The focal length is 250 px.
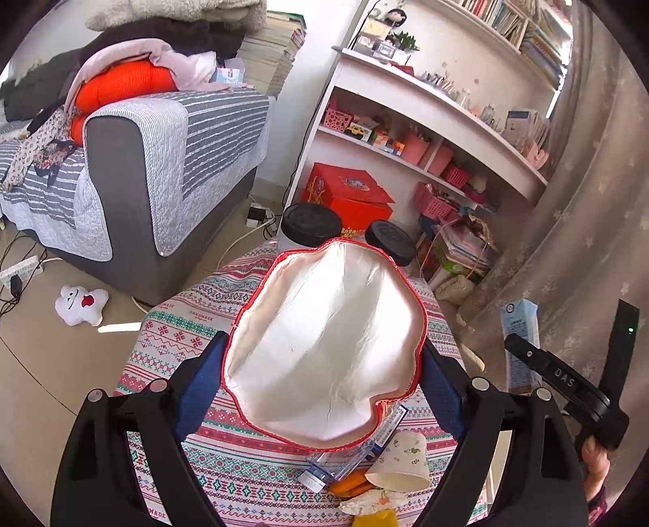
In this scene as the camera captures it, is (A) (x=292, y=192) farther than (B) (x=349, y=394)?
Yes

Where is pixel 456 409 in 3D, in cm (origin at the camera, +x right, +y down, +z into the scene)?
(4.4, 4.6, 6.2)

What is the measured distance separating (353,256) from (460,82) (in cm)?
128.6

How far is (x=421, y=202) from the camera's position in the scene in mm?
1135

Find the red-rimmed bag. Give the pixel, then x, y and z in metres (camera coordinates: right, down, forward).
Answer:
[325,345], at (0.002, 0.031, 0.098)

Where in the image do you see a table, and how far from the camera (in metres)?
[227, 466], 0.215 metres

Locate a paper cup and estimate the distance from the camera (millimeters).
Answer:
(402, 462), 228 millimeters

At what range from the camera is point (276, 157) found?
1094 mm

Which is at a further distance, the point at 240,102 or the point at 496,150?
the point at 496,150

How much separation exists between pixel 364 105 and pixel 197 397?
3.593ft

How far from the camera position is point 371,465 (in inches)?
10.56

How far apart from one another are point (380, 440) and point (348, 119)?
1026mm

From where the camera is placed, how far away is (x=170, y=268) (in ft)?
1.69

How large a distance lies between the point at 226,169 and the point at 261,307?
2.169ft

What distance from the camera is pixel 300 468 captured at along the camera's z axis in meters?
0.24

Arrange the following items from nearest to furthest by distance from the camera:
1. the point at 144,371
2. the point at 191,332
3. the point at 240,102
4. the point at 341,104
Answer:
the point at 144,371, the point at 191,332, the point at 240,102, the point at 341,104

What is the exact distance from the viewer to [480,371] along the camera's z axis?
806mm

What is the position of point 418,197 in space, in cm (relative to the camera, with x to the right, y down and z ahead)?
(50.1, -36.1, 116.3)

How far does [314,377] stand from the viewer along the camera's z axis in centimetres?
9.3

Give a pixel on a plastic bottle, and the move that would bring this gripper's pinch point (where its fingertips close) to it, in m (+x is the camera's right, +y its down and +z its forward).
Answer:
(337,466), offset (0.022, 0.206, 0.102)

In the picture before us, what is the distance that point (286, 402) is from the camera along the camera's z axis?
0.296 feet
